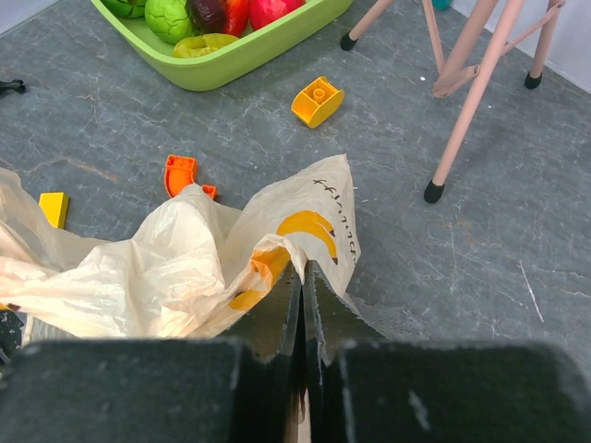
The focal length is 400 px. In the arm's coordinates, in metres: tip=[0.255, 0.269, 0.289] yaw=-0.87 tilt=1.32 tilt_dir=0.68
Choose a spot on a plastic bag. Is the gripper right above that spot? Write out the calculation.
Plastic bag: pixel (168, 283)
Where the gripper would land: (290, 355)
Gap right in the image ≈ -0.061 m
Gap up in the image ≈ 0.004 m
Image right, in the arm's axes = (cos(yaw), sin(yaw)) = (cos(-0.87), sin(-0.87)) = (0.645, -0.764)
Image up, in the arm's axes = (-sin(yaw), cos(yaw)) = (0.764, 0.645)
Move = gap right × image right + gap up × image up = -0.061 × (0.645, -0.764) + 0.004 × (0.764, 0.645) = (-0.036, 0.049) m
New position = tip + move = (0.255, 0.269) + (-0.036, 0.049) = (0.219, 0.318) m
Length of the move = √((-0.036)² + 0.049²) = 0.061 m
Lined up (within 0.02 m)? 0.061 ≥ 0.02, so no
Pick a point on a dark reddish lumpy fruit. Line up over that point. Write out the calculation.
Dark reddish lumpy fruit: pixel (211, 23)
Where the gripper would land: (290, 355)
Gap right in the image ≈ -0.101 m
Gap up in the image ≈ 0.372 m
Image right, in the arm's axes = (cos(yaw), sin(yaw)) = (cos(-0.87), sin(-0.87)) = (0.645, -0.764)
Image up, in the arm's axes = (-sin(yaw), cos(yaw)) = (0.764, 0.645)
Move = gap right × image right + gap up × image up = -0.101 × (0.645, -0.764) + 0.372 × (0.764, 0.645) = (0.219, 0.317) m
New position = tip + move = (0.255, 0.269) + (0.219, 0.317) = (0.474, 0.586) m
Length of the move = √(0.219² + 0.317²) = 0.385 m
Lined up before moving (within 0.02 m)? 0.385 ≥ 0.02, so no
